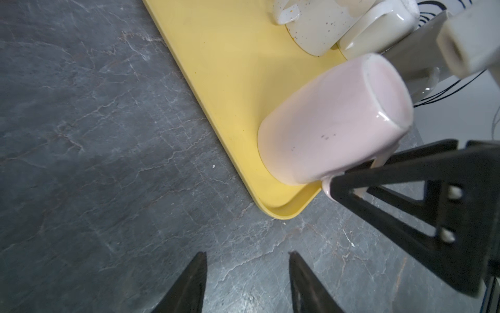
In the camera image, which side of the mug, left or right, is the one nearer the gripper?
=> left
To approach the mug from its side facing away from the gripper, should you come in from the left or right, in the camera's view?
=> right
